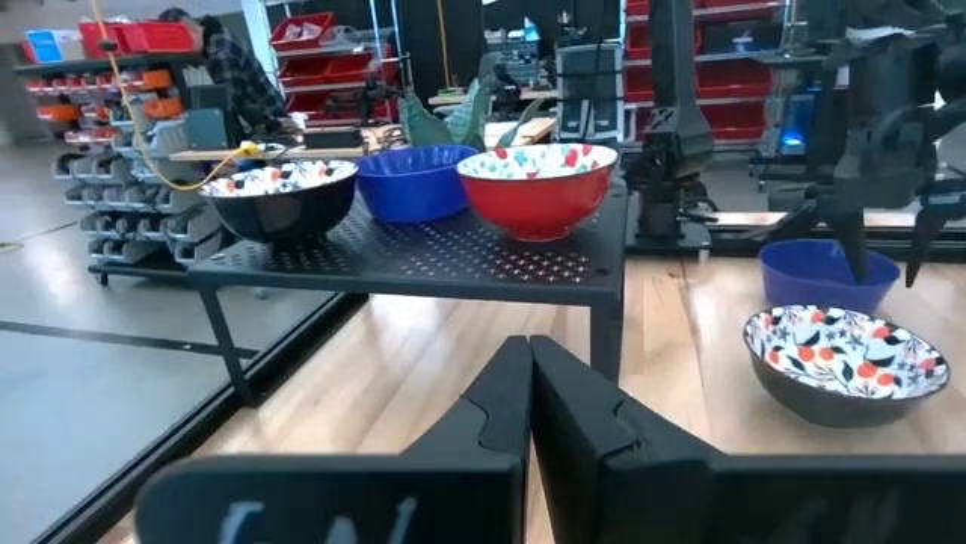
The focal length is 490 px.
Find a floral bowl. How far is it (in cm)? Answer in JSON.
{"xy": [279, 204], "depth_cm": 34.4}
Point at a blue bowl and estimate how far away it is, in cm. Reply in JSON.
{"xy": [812, 266], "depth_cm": 51.5}
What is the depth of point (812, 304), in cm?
45.3
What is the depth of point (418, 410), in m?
0.407
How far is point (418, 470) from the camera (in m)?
0.034
